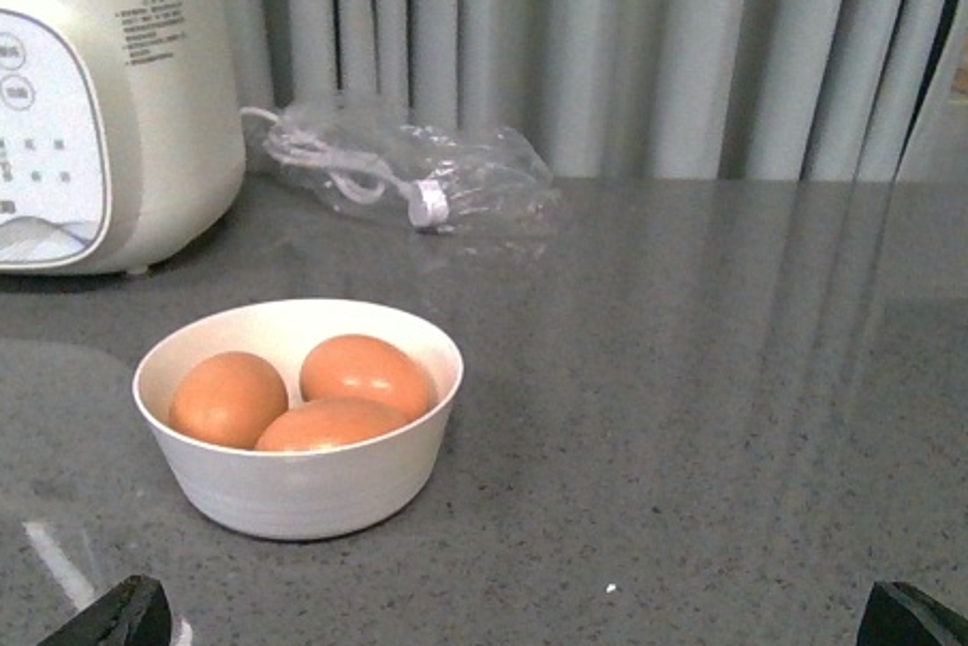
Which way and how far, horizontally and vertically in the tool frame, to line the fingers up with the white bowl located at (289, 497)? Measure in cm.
left by 5.4 / down by 9.3
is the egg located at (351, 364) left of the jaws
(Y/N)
Y
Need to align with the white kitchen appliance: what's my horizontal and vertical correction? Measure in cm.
left by 20.7 / up by 0.6
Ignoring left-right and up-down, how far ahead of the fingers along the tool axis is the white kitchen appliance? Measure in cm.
36.1
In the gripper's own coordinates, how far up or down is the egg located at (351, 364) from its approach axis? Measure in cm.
down by 7.8
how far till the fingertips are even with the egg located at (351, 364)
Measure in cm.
21.7
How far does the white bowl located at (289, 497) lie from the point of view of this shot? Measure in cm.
27.6
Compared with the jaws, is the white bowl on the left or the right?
left
